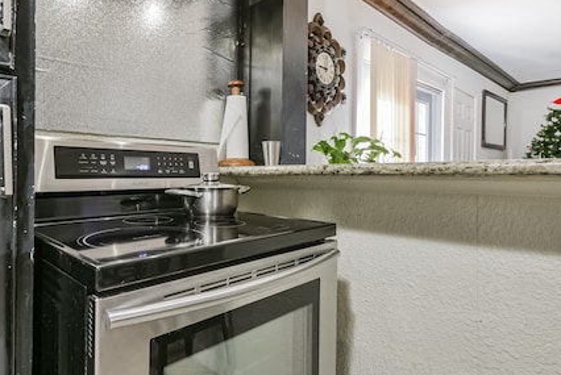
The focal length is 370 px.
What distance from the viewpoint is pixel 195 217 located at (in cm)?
102

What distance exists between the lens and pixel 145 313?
1.93 feet

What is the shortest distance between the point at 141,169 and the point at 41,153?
29cm

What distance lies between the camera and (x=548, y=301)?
92 centimetres

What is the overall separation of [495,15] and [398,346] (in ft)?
10.1

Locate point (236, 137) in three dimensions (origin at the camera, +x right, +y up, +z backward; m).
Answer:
(-0.19, 0.21, -1.49)

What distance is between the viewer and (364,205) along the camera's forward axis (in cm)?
119

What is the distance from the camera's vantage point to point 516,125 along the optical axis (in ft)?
18.2

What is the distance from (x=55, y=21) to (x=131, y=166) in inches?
20.0

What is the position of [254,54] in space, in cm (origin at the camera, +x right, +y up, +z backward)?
(-12, 59, -160)

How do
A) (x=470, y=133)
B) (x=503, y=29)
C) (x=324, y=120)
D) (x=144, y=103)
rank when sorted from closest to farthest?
(x=144, y=103), (x=324, y=120), (x=503, y=29), (x=470, y=133)

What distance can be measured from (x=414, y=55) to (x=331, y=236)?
262 centimetres

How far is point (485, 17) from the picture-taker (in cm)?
323

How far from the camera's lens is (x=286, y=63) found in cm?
154

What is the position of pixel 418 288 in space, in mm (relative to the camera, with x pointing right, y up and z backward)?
(369, -277, -1093)

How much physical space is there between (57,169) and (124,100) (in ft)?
1.32

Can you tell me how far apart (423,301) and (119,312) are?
83 centimetres

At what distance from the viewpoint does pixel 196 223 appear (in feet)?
3.30

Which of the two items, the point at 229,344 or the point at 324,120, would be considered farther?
the point at 324,120

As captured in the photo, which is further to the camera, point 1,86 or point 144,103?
point 144,103

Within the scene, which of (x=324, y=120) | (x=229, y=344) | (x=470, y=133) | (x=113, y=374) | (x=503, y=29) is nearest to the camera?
(x=113, y=374)

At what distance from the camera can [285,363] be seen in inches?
36.8

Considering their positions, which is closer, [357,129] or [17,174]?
[17,174]
